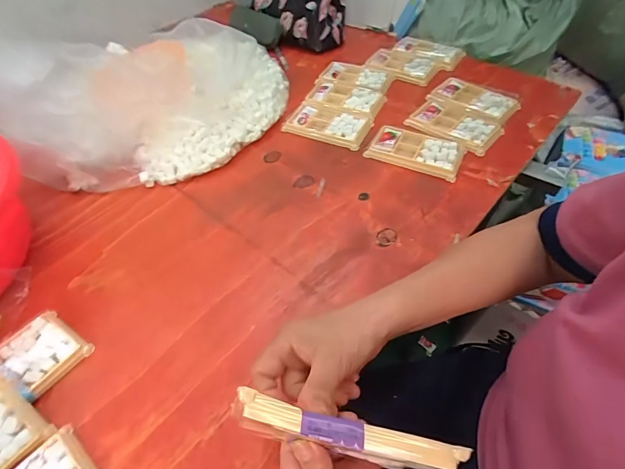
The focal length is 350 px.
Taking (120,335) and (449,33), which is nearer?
(120,335)

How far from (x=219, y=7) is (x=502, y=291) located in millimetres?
994

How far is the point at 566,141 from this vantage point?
76.3 cm

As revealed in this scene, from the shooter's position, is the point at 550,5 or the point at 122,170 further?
the point at 550,5

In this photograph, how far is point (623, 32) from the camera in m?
1.034

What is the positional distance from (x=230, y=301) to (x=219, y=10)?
89.0 cm

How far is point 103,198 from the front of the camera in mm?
506

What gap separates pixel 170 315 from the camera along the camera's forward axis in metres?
0.394

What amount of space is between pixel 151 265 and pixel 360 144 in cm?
36.2

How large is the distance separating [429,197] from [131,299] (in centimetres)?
40.7

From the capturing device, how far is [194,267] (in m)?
0.430

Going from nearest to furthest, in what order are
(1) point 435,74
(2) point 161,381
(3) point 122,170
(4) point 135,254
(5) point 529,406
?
(5) point 529,406 → (2) point 161,381 → (4) point 135,254 → (3) point 122,170 → (1) point 435,74

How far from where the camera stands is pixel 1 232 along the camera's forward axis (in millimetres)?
371

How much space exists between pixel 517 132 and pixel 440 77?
0.180m

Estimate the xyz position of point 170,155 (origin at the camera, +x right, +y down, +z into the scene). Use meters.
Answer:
(-0.216, -0.119, 0.525)

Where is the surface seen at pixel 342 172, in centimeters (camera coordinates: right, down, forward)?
(4.4, -9.4, 54.2)

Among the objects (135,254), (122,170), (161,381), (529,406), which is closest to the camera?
(529,406)

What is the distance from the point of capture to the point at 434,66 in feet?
2.235

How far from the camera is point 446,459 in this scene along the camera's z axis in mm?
208

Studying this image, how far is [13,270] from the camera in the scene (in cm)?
38.2

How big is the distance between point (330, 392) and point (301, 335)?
0.049 metres

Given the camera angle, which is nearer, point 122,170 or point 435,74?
point 122,170

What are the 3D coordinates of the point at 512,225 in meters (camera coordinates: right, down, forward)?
(0.200, -0.009, 0.363)
